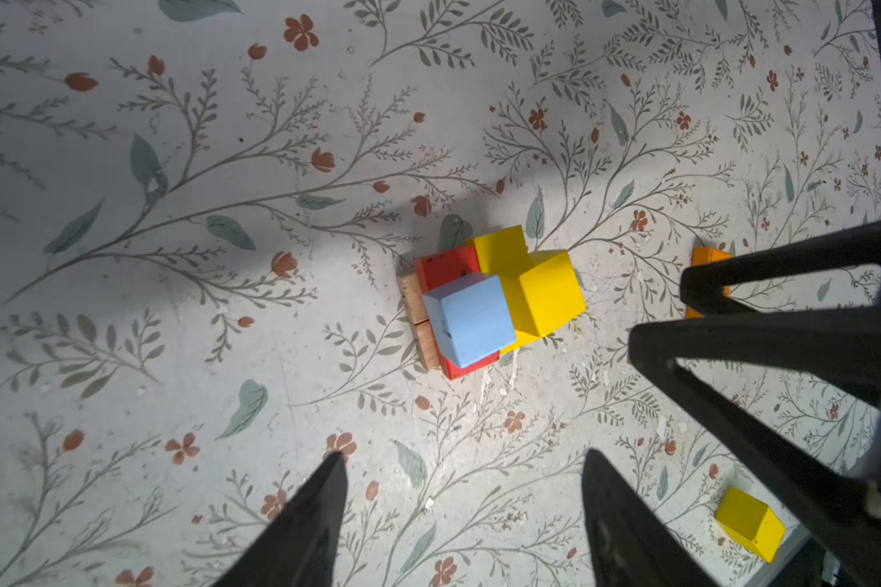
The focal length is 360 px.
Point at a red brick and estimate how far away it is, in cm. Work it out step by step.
Pixel: (445, 269)
Opposite edges: (418, 277), (477, 259)
Size in pixels = sqrt((477 - 418)^2 + (277 - 259)^2) = 62 px
True size ≈ 3.2 cm
Depth = focal length * true size / size in pixels = 360 * 3.2 / 62 = 18.6 cm
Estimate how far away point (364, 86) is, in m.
0.195
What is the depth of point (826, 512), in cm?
9.0
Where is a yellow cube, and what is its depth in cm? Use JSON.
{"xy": [547, 290], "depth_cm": 16.9}
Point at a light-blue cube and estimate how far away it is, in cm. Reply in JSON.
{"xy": [469, 320], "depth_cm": 15.4}
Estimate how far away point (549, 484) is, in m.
0.239
